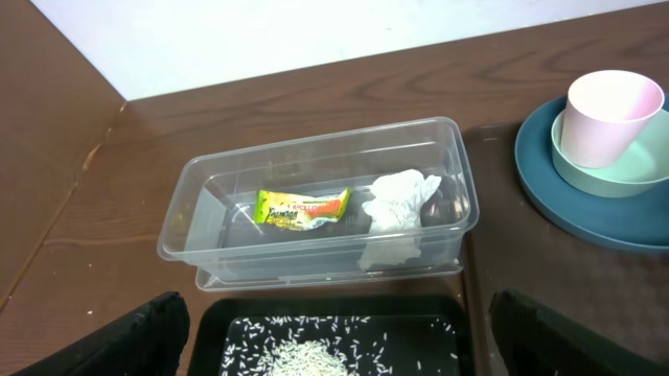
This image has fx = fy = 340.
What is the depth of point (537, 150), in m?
0.391
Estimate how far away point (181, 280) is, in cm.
44.3
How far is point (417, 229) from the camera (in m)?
0.296
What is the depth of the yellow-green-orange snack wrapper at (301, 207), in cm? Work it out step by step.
Real span ≈ 4.5 cm
Edge pixels: (301, 195), (302, 230)
Span in the image = √((302 − 301)² + (230 − 195)²) = 35 px
Depth = focal length × real span / span in the image = 340 × 4.5 / 35 = 43.7 cm
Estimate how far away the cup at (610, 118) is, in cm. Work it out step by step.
Real span ≈ 7.6 cm
Edge pixels: (571, 86), (634, 139)
Span in the image = √((634 − 571)² + (139 − 86)²) = 82 px
Depth = focal length × real span / span in the image = 340 × 7.6 / 82 = 31.5 cm
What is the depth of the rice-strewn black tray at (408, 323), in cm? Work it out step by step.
Real span ≈ 28.0 cm
Edge pixels: (197, 336), (469, 335)
Span in the image = √((469 − 197)² + (336 − 335)²) = 272 px
Depth = focal length × real span / span in the image = 340 × 28.0 / 272 = 35.0 cm
